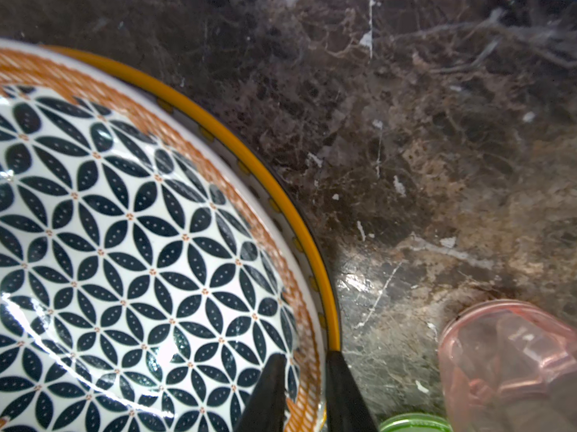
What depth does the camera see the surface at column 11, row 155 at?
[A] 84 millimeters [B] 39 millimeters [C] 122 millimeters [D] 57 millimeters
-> C
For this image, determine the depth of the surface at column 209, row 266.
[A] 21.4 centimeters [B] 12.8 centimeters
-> B
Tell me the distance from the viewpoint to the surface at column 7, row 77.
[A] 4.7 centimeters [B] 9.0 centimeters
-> B
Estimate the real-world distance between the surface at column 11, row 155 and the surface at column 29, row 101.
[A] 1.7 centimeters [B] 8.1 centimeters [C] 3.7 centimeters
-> C
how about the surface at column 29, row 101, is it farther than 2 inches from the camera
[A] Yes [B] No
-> A
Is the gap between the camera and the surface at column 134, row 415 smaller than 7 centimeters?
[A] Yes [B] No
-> B
